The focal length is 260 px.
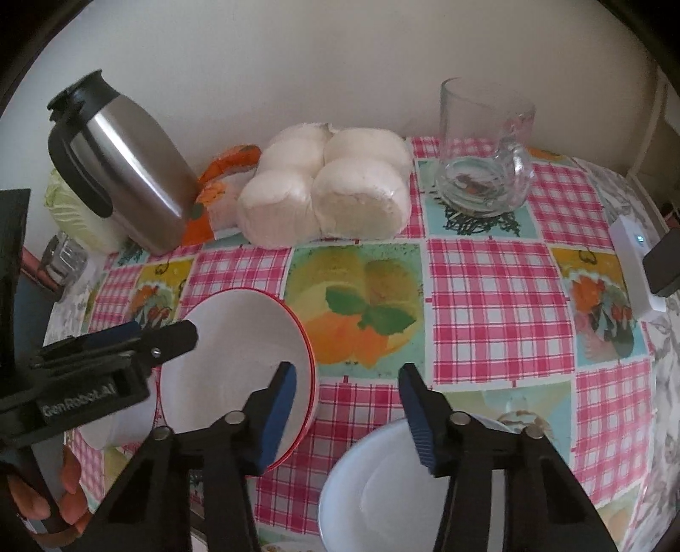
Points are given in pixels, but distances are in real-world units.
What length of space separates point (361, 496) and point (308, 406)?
0.209ft

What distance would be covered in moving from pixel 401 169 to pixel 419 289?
0.319 ft

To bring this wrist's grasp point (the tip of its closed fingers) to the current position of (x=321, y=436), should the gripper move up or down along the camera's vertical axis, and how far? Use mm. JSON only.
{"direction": "down", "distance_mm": 60}

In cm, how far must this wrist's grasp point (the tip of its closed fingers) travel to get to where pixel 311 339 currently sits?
7.1

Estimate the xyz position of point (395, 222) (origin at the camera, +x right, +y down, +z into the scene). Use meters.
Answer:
(0.040, -0.059, 0.194)

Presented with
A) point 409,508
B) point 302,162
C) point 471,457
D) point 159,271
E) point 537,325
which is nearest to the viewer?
point 471,457

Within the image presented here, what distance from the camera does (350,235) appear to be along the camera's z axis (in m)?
0.216

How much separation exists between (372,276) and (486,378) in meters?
0.117

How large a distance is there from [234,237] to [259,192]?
0.327 feet

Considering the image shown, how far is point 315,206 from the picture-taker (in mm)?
188

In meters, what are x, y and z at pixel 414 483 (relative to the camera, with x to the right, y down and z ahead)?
(0.039, 0.104, 0.116)

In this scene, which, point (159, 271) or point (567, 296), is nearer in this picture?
point (567, 296)

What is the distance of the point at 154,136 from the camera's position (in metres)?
0.194

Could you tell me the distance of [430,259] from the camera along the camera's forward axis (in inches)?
8.07

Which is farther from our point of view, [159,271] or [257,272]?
[159,271]

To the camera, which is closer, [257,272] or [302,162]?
[302,162]

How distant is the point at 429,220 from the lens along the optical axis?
226 millimetres

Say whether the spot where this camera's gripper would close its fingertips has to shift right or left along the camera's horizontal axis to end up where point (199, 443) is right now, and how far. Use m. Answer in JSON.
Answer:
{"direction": "left", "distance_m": 0.048}

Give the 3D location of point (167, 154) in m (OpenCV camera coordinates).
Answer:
(-0.210, -0.171, 0.220)

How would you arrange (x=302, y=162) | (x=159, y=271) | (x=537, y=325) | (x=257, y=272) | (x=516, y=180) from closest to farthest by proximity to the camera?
(x=516, y=180) → (x=537, y=325) → (x=302, y=162) → (x=257, y=272) → (x=159, y=271)

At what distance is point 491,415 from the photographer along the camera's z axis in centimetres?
14.5

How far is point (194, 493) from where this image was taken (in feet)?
0.489

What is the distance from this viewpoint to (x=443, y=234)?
0.216 metres

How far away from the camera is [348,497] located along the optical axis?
0.107 m

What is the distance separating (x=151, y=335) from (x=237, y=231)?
16.4 cm

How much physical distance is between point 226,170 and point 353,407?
299mm

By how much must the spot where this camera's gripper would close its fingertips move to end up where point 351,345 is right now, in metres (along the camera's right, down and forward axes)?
(0.004, -0.003, 0.057)
